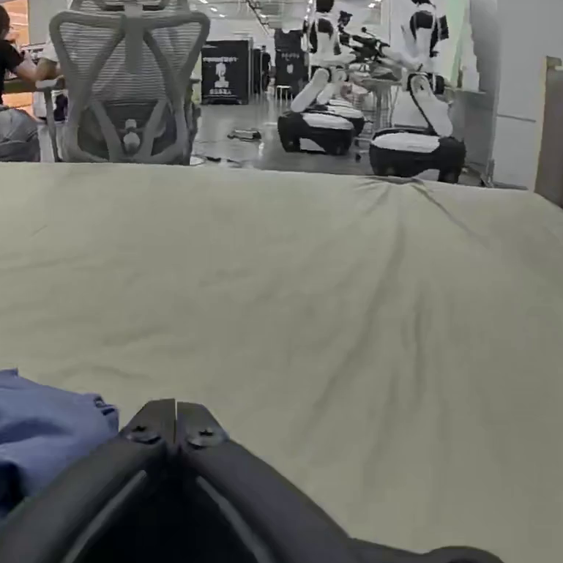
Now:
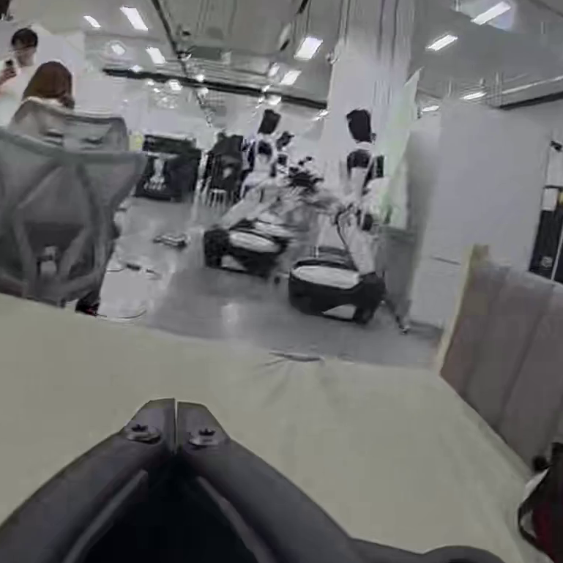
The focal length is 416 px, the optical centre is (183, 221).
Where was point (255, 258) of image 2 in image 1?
[333, 137]
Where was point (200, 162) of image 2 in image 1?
[260, 63]
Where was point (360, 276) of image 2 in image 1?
[440, 139]
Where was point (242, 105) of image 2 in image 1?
[294, 0]
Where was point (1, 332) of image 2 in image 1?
[100, 186]
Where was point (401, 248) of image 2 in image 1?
[477, 111]
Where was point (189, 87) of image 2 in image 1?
out of view
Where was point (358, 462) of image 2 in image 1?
[473, 246]
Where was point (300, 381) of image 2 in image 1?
[400, 195]
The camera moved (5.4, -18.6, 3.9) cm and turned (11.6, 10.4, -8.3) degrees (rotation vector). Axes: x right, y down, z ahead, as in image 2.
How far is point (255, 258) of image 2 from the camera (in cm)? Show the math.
In image 1: (333, 137)
Lens distortion: too large to triangulate
Depth ~ 374.2 cm
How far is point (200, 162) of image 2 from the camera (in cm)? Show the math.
In image 1: (260, 63)
Lens distortion: too large to triangulate
Depth ~ 771.6 cm
